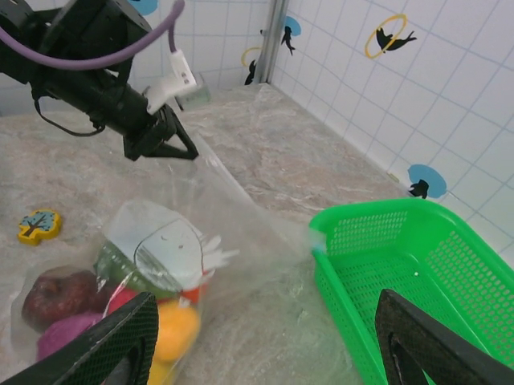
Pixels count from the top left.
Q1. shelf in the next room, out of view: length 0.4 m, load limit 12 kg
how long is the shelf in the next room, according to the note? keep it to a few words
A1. 0.4 m long

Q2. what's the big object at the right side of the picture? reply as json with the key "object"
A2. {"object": "green plastic basket"}

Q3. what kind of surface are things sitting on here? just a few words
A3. a brownish-grey, stone-look surface

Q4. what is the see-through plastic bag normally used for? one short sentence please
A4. it's normally used for holding and storing things like food.

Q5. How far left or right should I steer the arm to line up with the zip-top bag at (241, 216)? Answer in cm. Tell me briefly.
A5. Roughly 2.7cm left.

